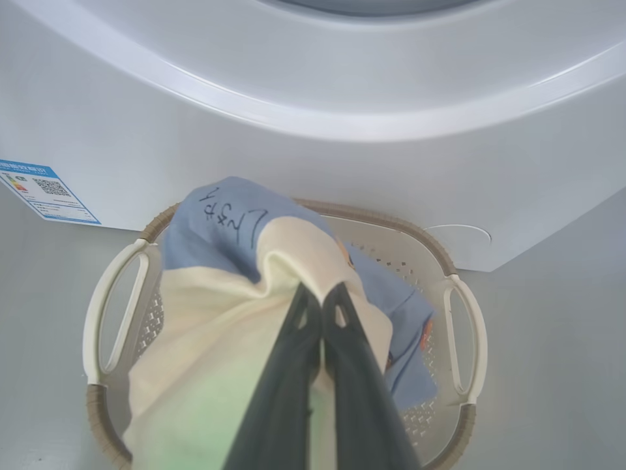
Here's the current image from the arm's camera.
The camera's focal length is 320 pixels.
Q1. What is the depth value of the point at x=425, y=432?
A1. approx. 26 cm

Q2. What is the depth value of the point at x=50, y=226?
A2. approx. 40 cm

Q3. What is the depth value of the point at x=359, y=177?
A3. approx. 28 cm

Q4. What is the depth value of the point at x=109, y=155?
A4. approx. 27 cm

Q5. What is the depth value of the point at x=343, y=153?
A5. approx. 25 cm

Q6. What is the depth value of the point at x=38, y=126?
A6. approx. 24 cm

